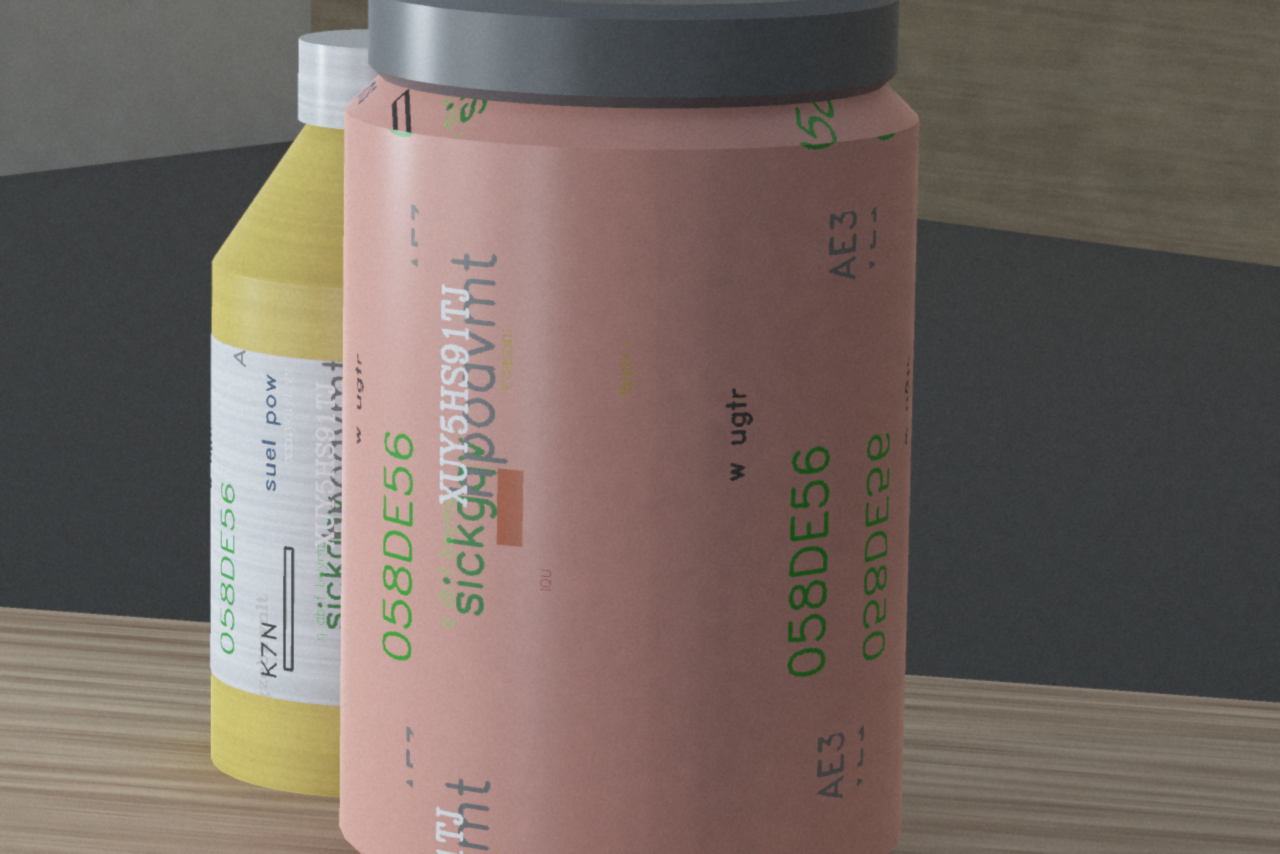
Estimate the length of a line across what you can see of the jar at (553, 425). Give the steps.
Real span: about 8.4 cm
Endpoints: (342, 424), (910, 428)
Apparent span = sqrt((910 - 342)^2 + (428 - 424)^2) = 568 px
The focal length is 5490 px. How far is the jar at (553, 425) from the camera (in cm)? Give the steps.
Distance from the camera = focal length * real span / apparent span = 5490 * 8.4 / 568 = 81.2 cm
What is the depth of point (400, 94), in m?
0.798
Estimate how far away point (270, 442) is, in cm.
87.0
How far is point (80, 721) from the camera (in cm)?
92.4
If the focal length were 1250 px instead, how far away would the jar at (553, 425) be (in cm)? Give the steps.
Distance from the camera = focal length * real span / apparent span = 1250 * 8.4 / 568 = 18.5 cm
